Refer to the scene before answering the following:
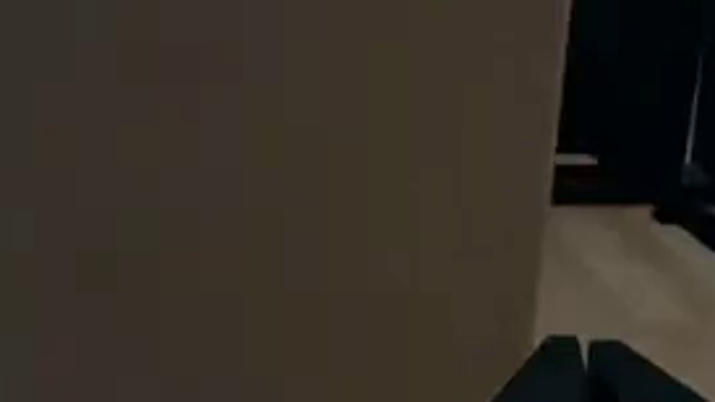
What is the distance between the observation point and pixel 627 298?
557mm

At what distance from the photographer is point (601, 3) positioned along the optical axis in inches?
30.69

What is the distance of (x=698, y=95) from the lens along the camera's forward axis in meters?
0.791

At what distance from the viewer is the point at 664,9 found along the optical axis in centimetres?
77.4

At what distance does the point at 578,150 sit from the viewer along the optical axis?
2.716ft

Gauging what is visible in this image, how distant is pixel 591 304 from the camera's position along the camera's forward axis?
54.7 cm

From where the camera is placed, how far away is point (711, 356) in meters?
0.483
